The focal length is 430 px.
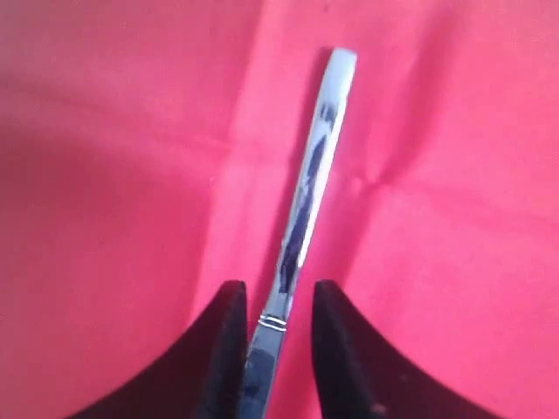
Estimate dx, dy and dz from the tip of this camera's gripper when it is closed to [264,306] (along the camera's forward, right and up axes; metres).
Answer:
(0.053, -0.007, -0.012)

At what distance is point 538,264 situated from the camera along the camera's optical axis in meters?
0.16

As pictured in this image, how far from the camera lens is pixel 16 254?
0.18 meters

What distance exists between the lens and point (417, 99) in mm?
161

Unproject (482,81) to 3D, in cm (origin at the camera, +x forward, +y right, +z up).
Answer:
(15.8, 7.5, 4.1)

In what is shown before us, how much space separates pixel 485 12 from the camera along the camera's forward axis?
0.16 m

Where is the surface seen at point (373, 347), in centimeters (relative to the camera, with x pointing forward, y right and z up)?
(8.3, 1.8, -3.0)

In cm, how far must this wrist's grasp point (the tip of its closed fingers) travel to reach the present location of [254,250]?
5.4

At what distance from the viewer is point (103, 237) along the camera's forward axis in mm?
177

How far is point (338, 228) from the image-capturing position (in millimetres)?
168

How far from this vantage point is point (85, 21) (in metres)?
0.17

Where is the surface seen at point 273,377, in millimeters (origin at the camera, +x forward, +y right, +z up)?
(174, -2, -74)

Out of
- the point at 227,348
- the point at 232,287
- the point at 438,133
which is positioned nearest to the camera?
the point at 227,348

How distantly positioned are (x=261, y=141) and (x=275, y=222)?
0.105ft

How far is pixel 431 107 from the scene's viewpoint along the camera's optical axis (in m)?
0.16

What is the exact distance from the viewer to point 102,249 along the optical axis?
178 millimetres

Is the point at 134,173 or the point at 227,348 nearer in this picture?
the point at 227,348

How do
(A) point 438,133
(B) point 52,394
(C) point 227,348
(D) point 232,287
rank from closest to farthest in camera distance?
(C) point 227,348 → (D) point 232,287 → (A) point 438,133 → (B) point 52,394

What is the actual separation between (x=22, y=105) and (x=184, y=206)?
7.7cm

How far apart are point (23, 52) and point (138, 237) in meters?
0.09

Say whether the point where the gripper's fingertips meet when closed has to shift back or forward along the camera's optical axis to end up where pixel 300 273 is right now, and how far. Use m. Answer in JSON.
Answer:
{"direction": "forward", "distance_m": 0.050}

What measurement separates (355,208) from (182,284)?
77 millimetres

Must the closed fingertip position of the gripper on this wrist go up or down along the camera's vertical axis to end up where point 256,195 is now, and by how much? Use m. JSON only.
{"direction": "up", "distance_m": 0.032}

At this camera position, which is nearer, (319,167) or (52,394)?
(319,167)

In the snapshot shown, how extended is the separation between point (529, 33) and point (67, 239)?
7.62 inches

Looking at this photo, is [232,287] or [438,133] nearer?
[232,287]

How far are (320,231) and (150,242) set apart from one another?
0.07 metres
